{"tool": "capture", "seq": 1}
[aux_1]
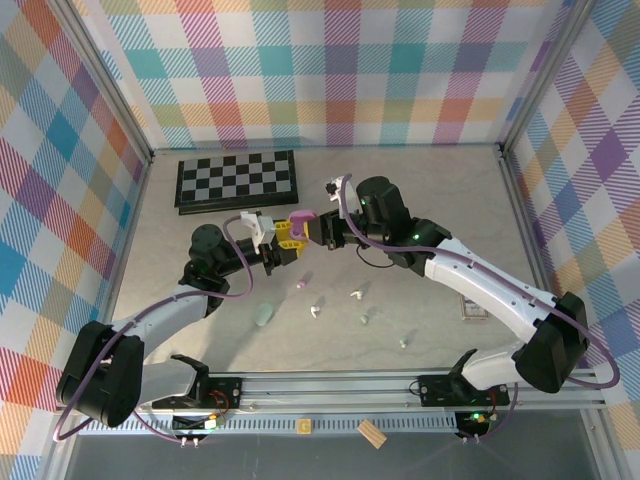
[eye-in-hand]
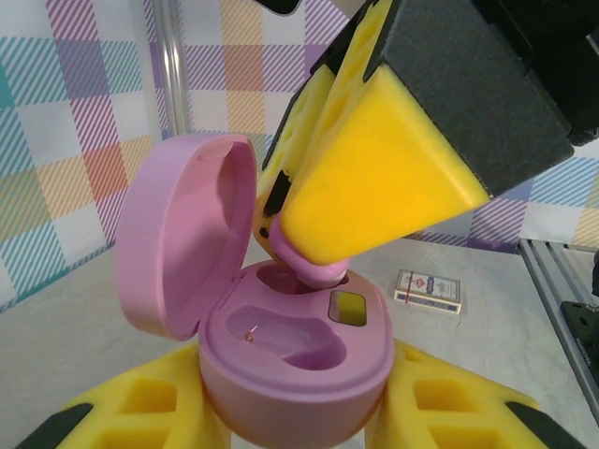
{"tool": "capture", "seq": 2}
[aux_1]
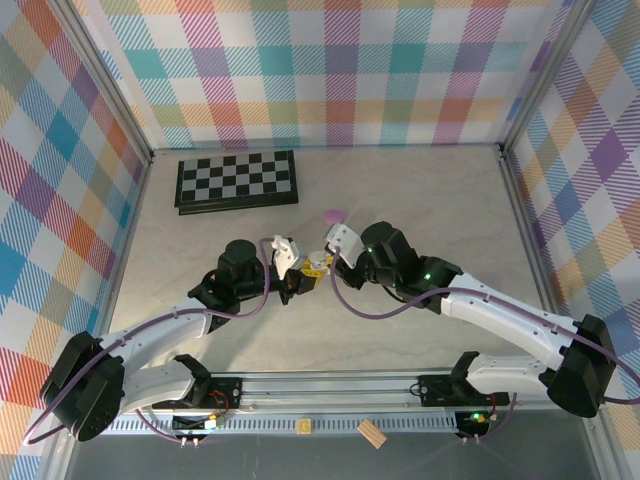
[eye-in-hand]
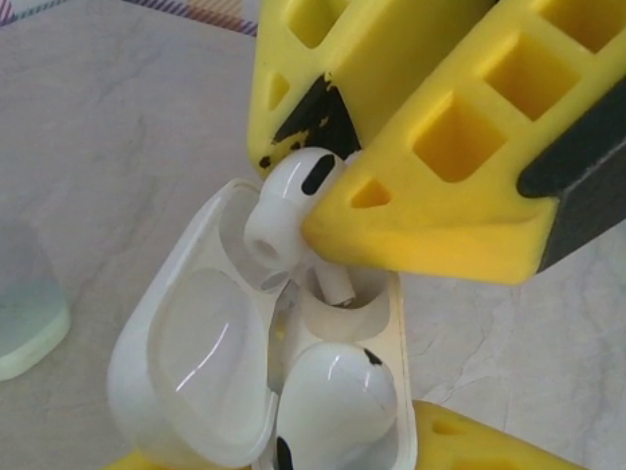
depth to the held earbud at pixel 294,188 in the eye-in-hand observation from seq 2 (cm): 8.4
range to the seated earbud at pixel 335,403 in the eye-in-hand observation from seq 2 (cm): 6.3
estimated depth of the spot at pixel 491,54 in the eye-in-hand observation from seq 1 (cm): 7.4
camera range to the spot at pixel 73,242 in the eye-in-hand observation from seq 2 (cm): 37.4
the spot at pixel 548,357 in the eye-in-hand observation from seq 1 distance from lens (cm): 42.5
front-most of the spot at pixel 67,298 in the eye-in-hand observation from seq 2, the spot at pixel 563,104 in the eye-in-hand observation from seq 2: spot at pixel 563,104 in the eye-in-hand observation from seq 2
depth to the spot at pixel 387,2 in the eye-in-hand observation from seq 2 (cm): 8.1
